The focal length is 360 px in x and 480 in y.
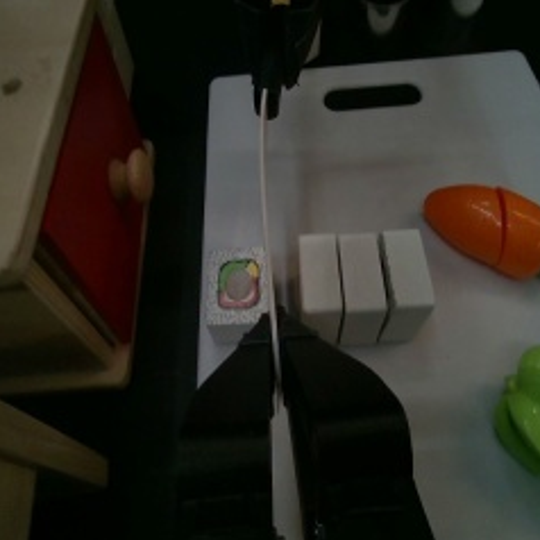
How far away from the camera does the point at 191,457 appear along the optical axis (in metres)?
0.071

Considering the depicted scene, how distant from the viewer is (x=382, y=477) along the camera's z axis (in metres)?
0.072

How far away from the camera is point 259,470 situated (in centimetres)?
7.1

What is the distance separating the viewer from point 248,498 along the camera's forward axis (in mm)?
71

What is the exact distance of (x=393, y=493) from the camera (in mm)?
72
